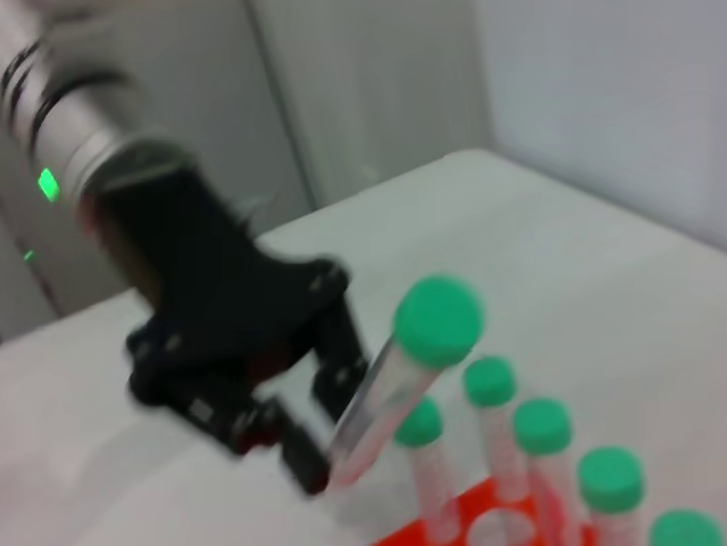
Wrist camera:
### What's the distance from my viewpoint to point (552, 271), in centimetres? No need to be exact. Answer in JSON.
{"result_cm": 64}

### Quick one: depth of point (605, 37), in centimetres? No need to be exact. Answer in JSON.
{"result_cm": 64}

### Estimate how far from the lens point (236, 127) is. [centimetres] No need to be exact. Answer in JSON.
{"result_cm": 193}

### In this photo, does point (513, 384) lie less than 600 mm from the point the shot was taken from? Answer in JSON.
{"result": true}

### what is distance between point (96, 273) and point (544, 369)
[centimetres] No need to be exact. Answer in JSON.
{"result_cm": 169}

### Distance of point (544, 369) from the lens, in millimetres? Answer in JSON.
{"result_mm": 535}

